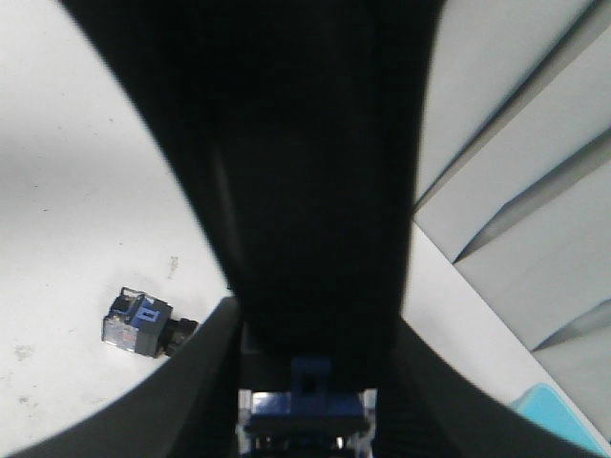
Question: How far does the camera sit from pixel x=256, y=214?
Answer: 3.1 in

Question: From the viewpoint of this shot, is pixel x=269, y=248 under 1 in away? (Y/N)
Answer: N

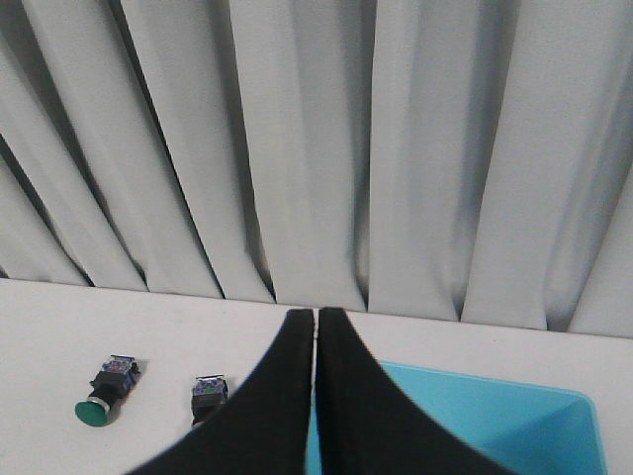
Question: How far does the camera sit from pixel x=315, y=291?
Answer: 25.4 in

Question: From the viewpoint of this shot, is pixel x=597, y=123 under 7 in away? (Y/N)
Answer: N

